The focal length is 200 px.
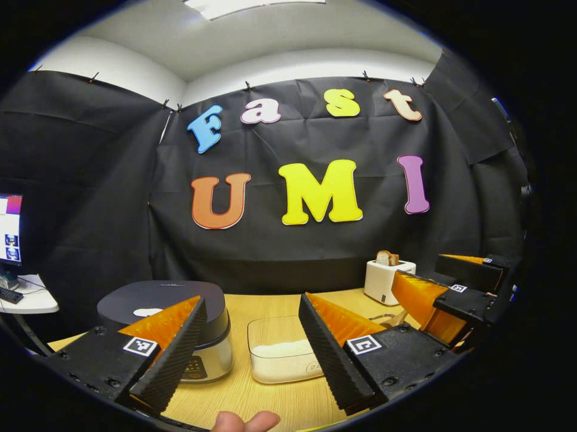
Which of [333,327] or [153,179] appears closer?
[333,327]

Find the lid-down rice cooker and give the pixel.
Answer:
(164, 302)

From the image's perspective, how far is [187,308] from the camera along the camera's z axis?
0.11 meters

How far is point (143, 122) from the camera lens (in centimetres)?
76.2

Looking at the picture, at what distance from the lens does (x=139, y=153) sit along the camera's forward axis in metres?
0.78

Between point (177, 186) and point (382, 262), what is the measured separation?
1013 millimetres

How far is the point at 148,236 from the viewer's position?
827 millimetres

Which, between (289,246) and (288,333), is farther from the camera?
(289,246)

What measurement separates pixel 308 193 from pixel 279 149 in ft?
0.90

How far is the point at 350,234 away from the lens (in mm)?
720

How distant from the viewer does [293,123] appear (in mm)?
819

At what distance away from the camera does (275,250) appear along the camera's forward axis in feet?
2.48

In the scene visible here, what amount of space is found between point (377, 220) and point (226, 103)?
1.08 metres

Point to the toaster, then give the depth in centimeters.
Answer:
[388, 279], 53.5 centimeters

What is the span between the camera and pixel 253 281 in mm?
755

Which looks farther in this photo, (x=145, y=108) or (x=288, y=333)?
(x=145, y=108)

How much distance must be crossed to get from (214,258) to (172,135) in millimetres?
897

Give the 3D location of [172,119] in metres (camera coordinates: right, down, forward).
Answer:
(-0.746, -0.755, 0.956)

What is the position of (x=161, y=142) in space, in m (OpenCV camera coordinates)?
(-0.767, -0.535, 0.914)

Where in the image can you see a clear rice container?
(282, 357)
